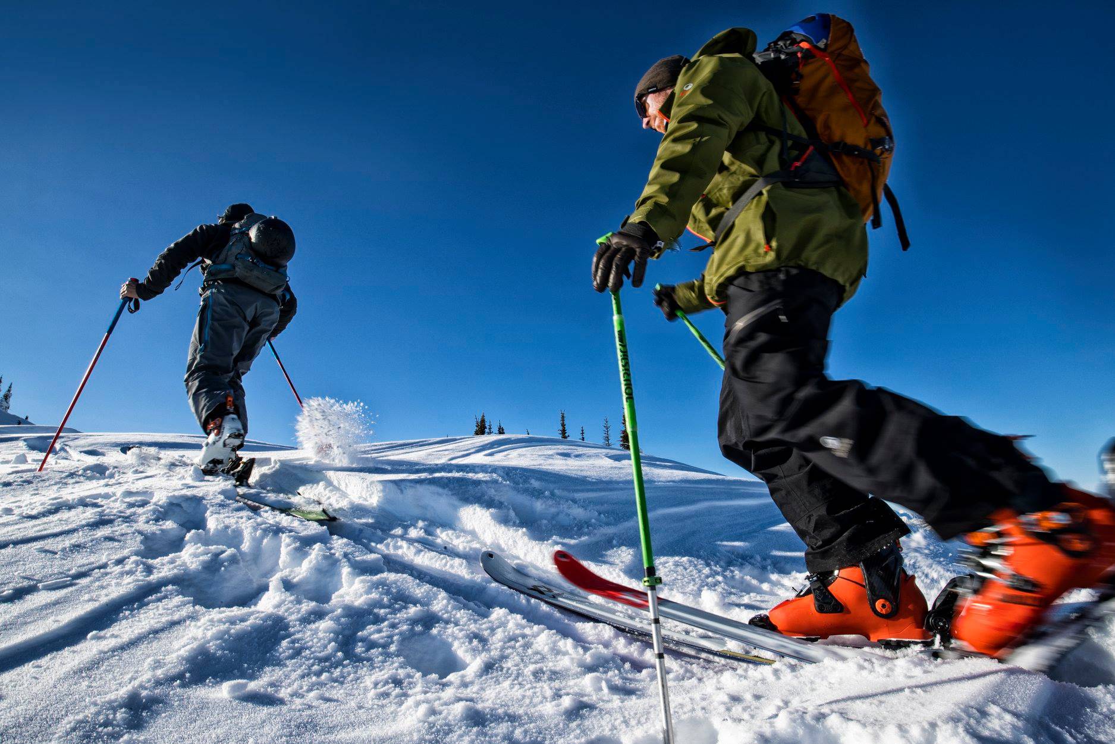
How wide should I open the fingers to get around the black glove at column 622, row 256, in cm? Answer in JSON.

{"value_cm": 11.0}

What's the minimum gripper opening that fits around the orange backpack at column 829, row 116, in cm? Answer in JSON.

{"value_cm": 27.4}

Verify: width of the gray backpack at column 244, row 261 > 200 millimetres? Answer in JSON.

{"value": true}

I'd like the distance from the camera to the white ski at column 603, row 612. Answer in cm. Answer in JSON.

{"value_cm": 134.7}

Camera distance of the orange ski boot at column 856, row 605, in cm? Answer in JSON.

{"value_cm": 122.3}

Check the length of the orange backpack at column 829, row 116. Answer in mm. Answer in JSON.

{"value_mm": 544}

